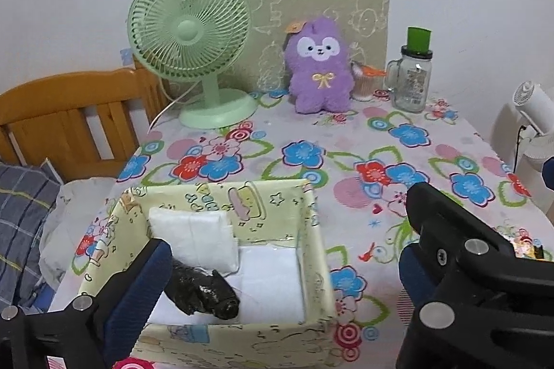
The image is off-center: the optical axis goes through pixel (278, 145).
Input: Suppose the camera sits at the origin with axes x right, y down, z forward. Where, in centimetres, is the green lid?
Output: (27.8, -25.2, 52.8)
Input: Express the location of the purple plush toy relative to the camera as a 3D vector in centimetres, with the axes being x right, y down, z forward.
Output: (7.0, -22.3, 58.6)
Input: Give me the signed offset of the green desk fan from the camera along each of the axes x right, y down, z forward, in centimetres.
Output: (-15.1, -21.5, 41.9)
